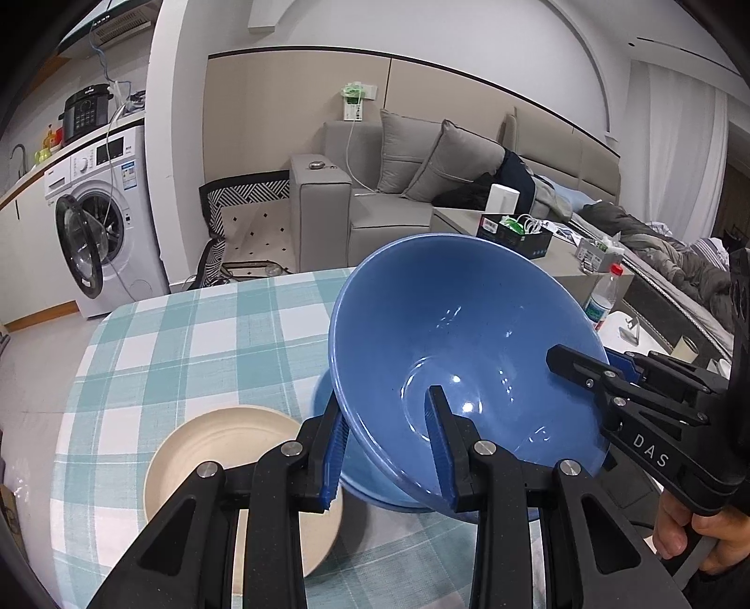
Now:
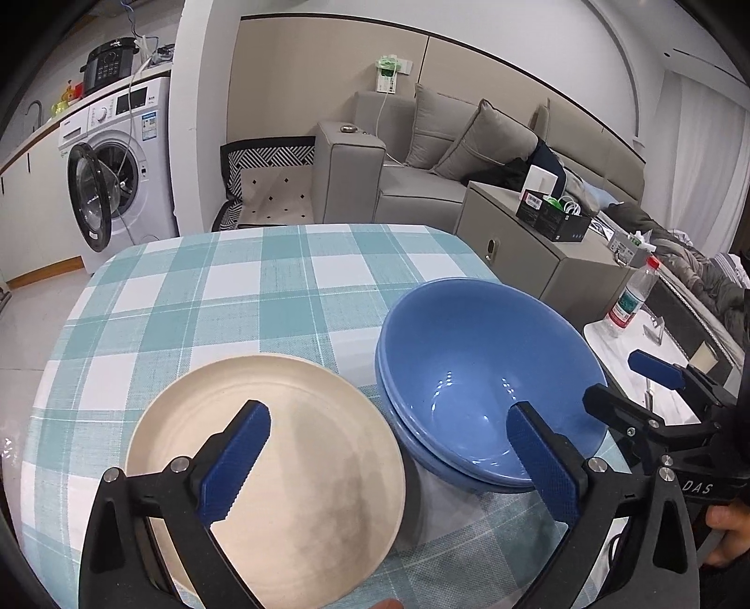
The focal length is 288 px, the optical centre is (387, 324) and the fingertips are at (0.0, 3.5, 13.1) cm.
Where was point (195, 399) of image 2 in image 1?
[191, 443]
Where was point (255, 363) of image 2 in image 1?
[235, 413]
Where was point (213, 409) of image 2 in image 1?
[205, 451]
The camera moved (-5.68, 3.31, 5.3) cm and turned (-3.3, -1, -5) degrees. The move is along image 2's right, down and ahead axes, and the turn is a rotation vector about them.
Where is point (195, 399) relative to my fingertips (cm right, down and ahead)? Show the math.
In image 1: (191, 443)
Lens distortion: too large to triangulate
Depth ≈ 19.4 cm
Right of the camera ≈ -15.9 cm
Down from the camera ≈ 6.2 cm
From the fingertips = (right, down, depth) - fingertips = (-15.9, 6.2, 19.4) - (0.0, 3.5, 13.1) = (-15.9, 2.7, 6.3) cm
Would closing now pinch that exact spot? no
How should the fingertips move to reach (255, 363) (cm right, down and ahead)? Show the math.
In image 1: (235, 413)
Lens distortion: too large to triangulate
Depth ≈ 22.4 cm
Right of the camera ≈ -11.2 cm
Down from the camera ≈ 3.3 cm
From the fingertips = (right, down, depth) - fingertips = (-11.2, 3.3, 22.4) - (0.0, 3.5, 13.1) = (-11.2, -0.2, 9.3) cm
Would closing now pinch that exact spot? no
